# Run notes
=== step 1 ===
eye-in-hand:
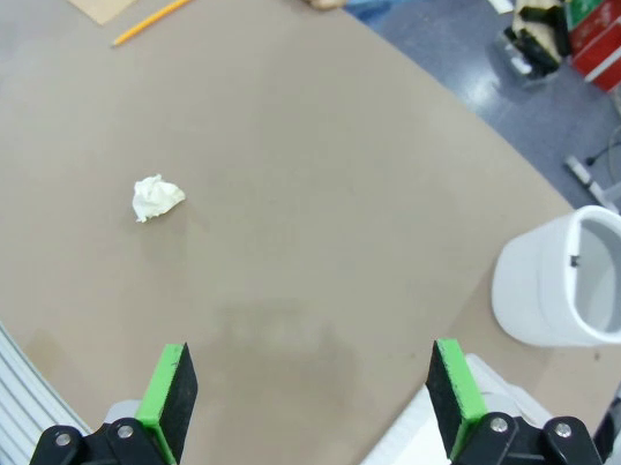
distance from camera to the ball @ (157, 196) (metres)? Roughly 0.411 m
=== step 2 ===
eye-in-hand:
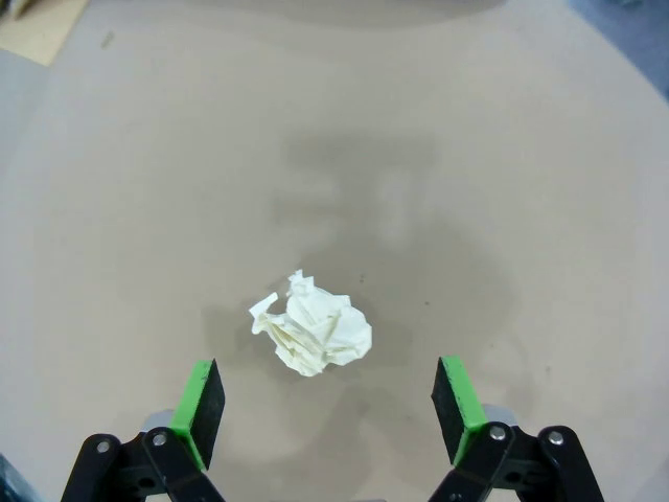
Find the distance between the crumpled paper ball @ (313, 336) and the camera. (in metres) Roughly 0.181 m
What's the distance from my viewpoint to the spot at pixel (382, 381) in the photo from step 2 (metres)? Roughly 0.206 m
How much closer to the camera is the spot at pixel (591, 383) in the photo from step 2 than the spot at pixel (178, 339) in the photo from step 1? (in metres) 0.209 m
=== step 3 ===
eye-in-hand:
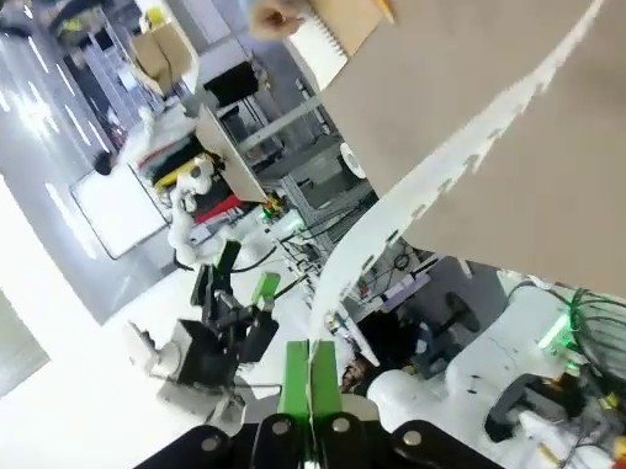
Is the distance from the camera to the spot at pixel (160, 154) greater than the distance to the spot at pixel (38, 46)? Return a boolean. False
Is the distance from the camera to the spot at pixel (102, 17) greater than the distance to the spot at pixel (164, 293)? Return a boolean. True
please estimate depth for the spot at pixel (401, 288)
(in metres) Roughly 2.960 m
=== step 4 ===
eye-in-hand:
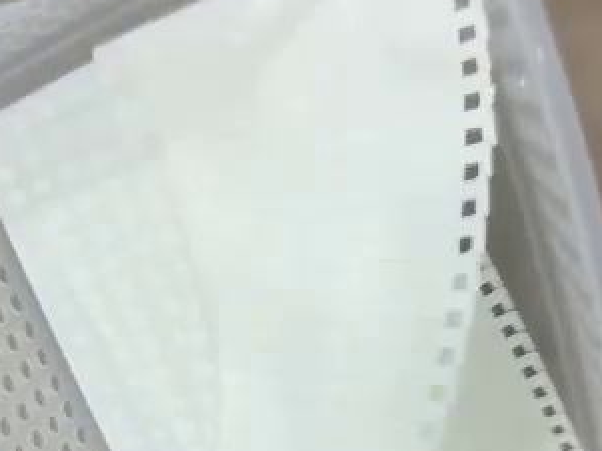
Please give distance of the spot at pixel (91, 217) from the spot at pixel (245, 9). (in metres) Roughly 0.095 m
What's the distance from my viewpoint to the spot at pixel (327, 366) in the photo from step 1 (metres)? Roughly 0.420 m
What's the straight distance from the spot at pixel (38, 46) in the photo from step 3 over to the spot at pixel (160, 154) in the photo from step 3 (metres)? Roughly 3.773 m
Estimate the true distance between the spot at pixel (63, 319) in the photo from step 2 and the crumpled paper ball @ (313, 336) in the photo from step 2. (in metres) Roughly 0.186 m
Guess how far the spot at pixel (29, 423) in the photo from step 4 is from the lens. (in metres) Roughly 0.252 m
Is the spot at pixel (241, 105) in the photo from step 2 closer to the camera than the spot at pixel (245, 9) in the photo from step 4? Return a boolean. True
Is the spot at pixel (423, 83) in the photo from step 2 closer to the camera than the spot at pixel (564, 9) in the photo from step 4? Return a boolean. True
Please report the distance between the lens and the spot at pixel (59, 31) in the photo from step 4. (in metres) Roughly 0.233 m
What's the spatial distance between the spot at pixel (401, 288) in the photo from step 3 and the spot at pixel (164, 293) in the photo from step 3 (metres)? Roughly 2.756 m
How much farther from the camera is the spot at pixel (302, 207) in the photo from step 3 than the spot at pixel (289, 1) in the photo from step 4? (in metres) 2.115 m
